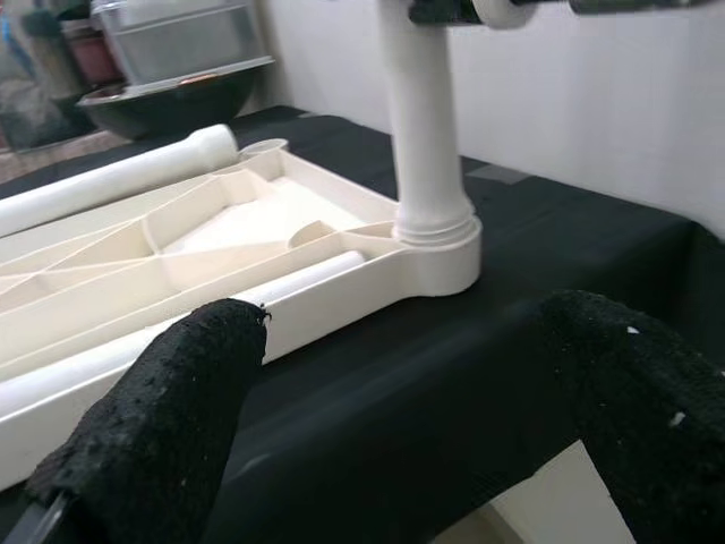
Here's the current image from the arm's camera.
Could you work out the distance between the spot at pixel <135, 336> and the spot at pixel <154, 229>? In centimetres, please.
18.3 cm
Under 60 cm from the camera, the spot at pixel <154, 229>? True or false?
true
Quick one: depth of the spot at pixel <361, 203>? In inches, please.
14.9 in
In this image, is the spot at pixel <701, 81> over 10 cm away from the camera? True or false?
true
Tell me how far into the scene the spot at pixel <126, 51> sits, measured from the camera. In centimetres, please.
79.4 cm
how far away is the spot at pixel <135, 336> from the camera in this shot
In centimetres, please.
25.2 cm
